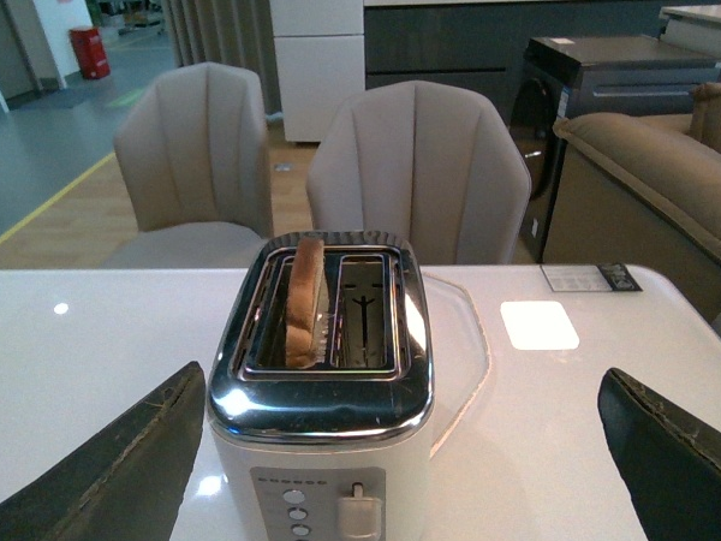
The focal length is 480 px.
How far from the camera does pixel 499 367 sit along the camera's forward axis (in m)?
0.581

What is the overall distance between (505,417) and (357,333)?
19.0 centimetres

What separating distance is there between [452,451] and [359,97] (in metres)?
0.867

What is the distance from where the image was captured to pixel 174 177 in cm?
147.2

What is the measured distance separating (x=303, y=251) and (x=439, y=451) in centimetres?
25.8

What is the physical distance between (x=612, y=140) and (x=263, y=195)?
107.8cm

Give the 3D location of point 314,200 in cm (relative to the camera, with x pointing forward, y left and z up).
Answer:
(106.3, 10.2, 15.6)

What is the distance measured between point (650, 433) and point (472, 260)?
3.634ft

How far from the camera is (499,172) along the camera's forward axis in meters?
1.055

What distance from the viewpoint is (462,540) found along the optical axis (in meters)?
0.407

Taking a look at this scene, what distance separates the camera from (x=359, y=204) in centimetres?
114.4

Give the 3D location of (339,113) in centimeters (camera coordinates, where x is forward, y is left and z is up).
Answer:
(110.7, 4.8, 36.2)

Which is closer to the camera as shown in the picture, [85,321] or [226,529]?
[226,529]

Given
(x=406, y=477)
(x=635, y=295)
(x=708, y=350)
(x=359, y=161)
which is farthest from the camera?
(x=359, y=161)

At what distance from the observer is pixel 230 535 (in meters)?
0.409

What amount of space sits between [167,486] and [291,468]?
219 millimetres

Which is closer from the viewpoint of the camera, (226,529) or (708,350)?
(226,529)

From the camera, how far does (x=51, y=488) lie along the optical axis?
0.064 metres

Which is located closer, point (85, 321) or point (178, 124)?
point (85, 321)

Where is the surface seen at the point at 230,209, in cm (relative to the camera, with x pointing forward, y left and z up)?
(150.7, 41.0, 19.1)

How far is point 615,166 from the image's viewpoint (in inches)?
56.03

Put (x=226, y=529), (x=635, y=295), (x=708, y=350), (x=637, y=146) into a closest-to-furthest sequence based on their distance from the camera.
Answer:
(x=226, y=529) < (x=708, y=350) < (x=635, y=295) < (x=637, y=146)

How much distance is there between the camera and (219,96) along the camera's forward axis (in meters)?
1.370
